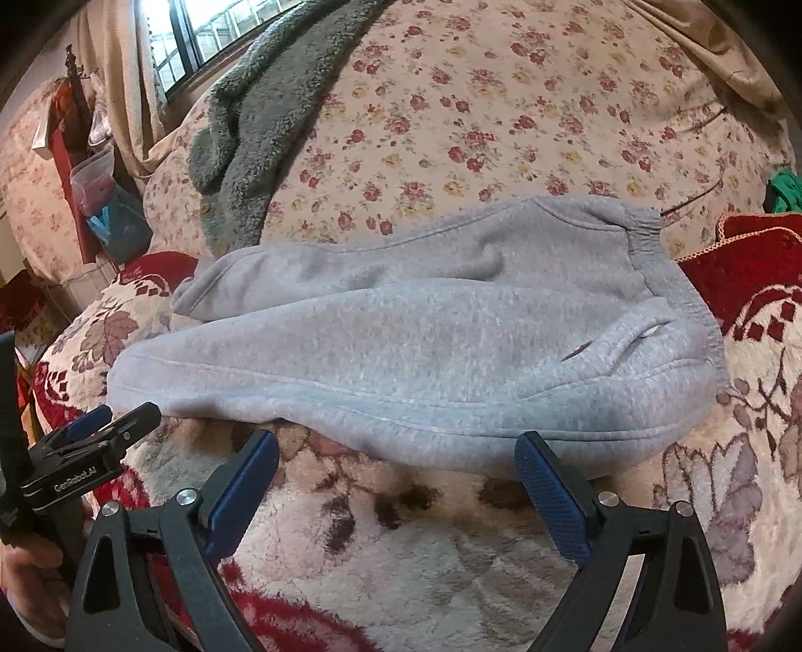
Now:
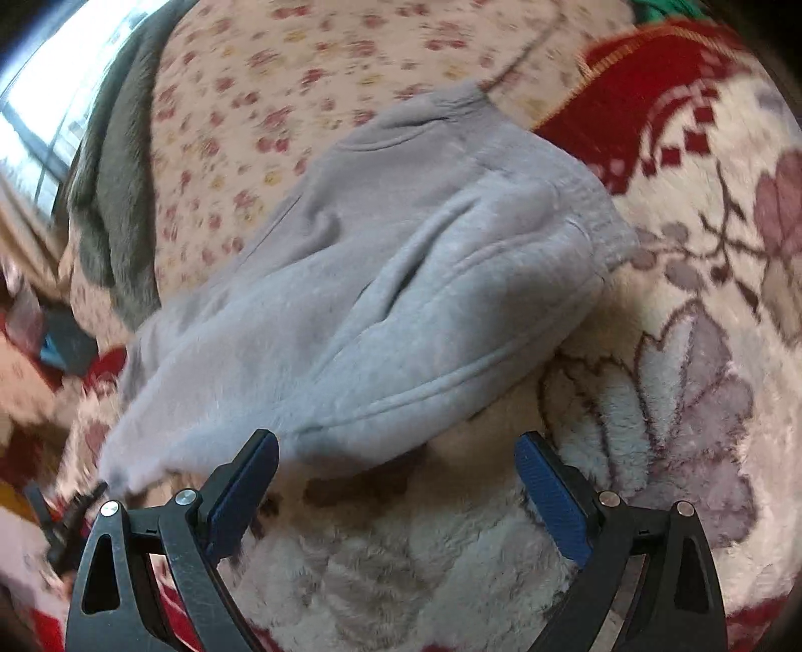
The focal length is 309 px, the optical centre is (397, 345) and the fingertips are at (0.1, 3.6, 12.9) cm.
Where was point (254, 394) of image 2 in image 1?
[430, 385]
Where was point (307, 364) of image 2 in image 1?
[501, 379]
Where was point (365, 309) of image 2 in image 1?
[594, 361]
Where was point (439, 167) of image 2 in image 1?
[605, 263]
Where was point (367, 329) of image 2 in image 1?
[599, 377]
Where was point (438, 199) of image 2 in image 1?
[602, 292]
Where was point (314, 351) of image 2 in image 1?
[509, 371]
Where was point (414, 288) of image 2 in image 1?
[637, 363]
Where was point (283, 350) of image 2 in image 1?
[479, 359]
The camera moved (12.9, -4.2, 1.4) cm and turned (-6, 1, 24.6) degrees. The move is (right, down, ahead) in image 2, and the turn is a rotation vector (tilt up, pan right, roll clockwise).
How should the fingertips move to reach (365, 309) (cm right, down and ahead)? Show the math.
Same point in image 1: (594, 361)
Lens distortion: too large to triangulate
Estimated depth ≈ 15.4 cm
Right of the camera = (x − centre x) × depth / focal length = (365 − 397) × 15.4 / 309 = -1.6 cm
Down from the camera = (y − centre y) × depth / focal length = (309 − 345) × 15.4 / 309 = -1.8 cm
From the fingertips = (right, down, depth) − fingertips = (-1.6, -1.8, 15.4) − (0.1, 3.6, 12.9) = (-1.7, -5.4, 2.5) cm
Between the fingers? no
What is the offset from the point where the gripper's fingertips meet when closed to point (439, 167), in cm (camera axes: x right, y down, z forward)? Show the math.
Same point in image 1: (605, 263)
Lens distortion: too large to triangulate
Estimated depth ≈ 26.2 cm
Right of the camera ≈ 4.1 cm
Down from the camera ≈ -17.3 cm
From the fingertips = (right, down, depth) − fingertips = (4.1, -17.3, 26.2) − (0.1, 3.6, 12.9) = (4.0, -20.9, 13.3) cm
Between the fingers? no
